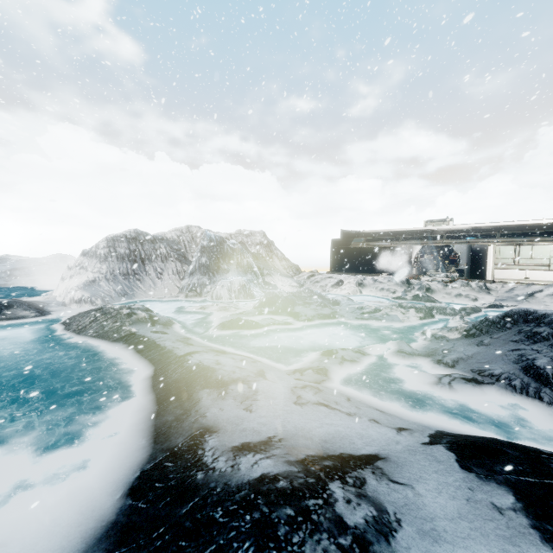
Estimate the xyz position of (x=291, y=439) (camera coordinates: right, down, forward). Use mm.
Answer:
(229, 2464, 4184)

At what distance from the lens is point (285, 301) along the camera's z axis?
1470cm

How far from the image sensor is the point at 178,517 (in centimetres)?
301

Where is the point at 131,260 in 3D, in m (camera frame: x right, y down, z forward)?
(-11.22, -1.24, 21.44)

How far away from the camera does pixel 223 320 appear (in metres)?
13.1

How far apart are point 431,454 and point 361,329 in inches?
330

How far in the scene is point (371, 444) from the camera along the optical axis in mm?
4148

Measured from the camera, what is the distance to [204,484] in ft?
11.0

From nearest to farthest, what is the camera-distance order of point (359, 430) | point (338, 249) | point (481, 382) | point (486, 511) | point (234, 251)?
point (486, 511) → point (359, 430) → point (481, 382) → point (234, 251) → point (338, 249)

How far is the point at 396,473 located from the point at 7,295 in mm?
28459

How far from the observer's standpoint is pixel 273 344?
1059cm

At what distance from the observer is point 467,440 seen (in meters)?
4.25

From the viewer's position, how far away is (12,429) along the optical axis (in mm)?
5402

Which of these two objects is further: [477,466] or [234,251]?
[234,251]

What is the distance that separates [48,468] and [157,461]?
6.24ft

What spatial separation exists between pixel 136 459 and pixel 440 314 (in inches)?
564

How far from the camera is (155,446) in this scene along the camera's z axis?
4504mm

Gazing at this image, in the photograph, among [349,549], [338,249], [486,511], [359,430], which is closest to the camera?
[349,549]

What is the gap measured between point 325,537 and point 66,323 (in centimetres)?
1370

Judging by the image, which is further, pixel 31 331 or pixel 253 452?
pixel 31 331

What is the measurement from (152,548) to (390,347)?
8.53 meters

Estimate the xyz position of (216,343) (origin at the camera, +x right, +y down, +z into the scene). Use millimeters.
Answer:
(-2196, 2448, 10109)

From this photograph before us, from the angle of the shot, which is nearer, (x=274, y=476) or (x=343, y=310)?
(x=274, y=476)
